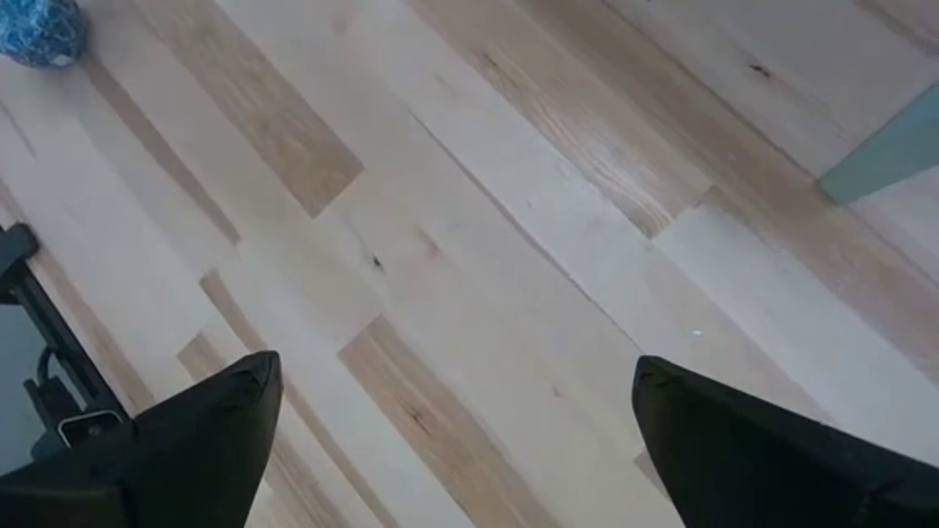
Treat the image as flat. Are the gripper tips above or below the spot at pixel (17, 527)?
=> Above.
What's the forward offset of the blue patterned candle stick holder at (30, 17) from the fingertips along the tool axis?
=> Around 306 mm.
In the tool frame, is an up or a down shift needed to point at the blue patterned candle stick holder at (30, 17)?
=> Up.
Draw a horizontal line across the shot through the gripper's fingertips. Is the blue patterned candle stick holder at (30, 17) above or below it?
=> Above.
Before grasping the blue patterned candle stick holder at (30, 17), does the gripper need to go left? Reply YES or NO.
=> YES.
